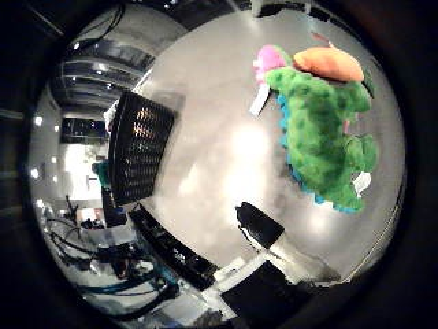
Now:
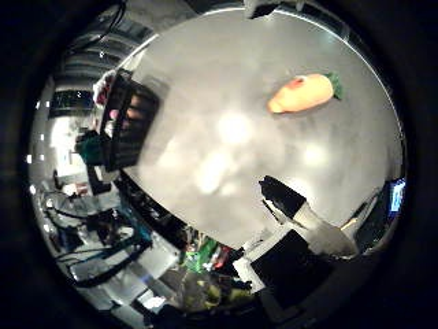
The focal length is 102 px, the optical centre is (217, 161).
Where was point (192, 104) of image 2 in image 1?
[221, 110]
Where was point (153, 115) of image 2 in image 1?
[169, 135]
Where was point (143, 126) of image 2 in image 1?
[158, 148]
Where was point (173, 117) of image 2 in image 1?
[196, 131]
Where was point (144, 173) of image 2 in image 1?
[162, 205]
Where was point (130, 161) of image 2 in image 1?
[146, 191]
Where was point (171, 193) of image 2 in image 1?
[202, 236]
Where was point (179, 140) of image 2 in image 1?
[210, 161]
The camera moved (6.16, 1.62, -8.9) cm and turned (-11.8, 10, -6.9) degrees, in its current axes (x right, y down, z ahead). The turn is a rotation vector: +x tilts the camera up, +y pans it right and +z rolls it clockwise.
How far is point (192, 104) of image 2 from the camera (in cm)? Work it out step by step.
Match in image 1: (221, 110)
Lens distortion: too large to triangulate
Depth by eye ≈ 25.8 cm
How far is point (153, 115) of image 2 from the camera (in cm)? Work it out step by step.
Match in image 1: (169, 135)
Lens distortion: too large to triangulate
Depth by eye ≈ 31.5 cm
